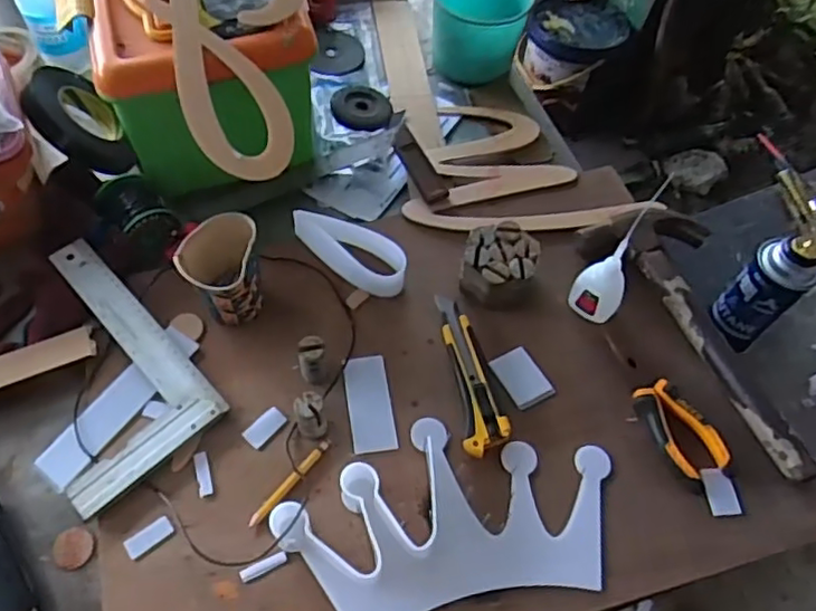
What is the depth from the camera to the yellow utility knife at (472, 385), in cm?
62.7
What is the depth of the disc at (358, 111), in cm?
83.2
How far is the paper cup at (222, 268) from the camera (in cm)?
64.1
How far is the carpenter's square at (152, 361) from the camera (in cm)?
63.5
